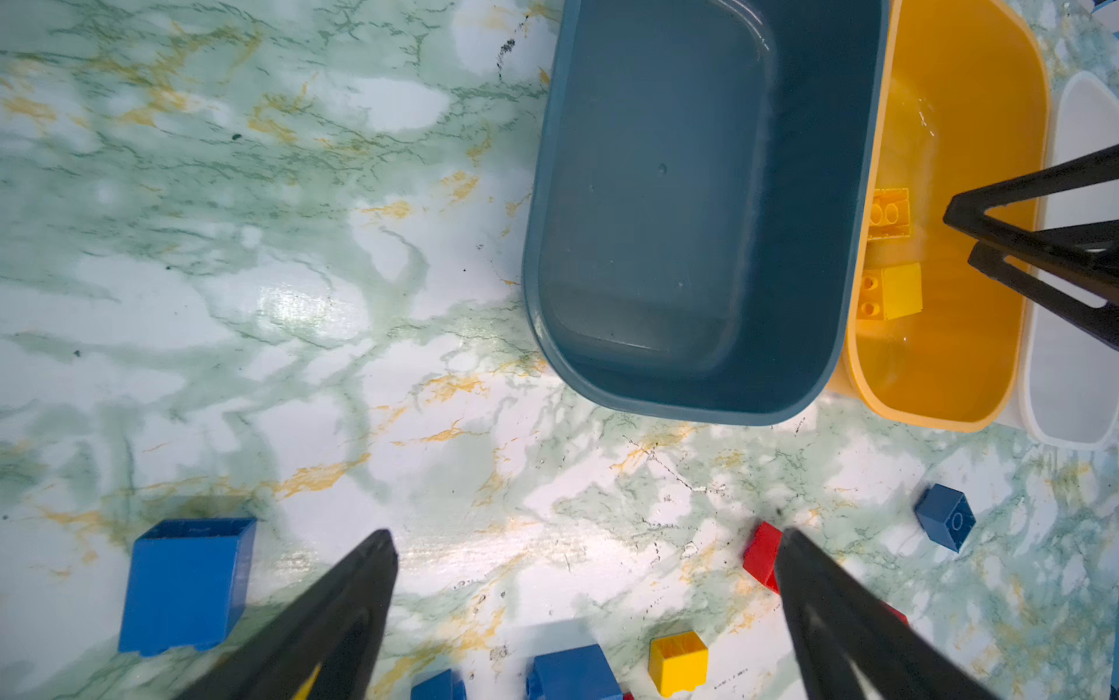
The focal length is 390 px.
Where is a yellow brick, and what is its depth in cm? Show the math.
Location: (678, 654)
Edges: (649, 671), (707, 656)
Size in pixels = sqrt((707 - 649)^2 + (671 - 656)^2) = 60 px
Physical size: about 3.6 cm
Depth = focal length * physical size / size in pixels = 390 * 3.6 / 60 = 23.4 cm
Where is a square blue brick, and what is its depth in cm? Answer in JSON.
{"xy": [192, 557], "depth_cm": 15.0}
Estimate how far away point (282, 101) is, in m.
0.166
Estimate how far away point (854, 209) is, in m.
0.196
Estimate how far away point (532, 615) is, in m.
0.212
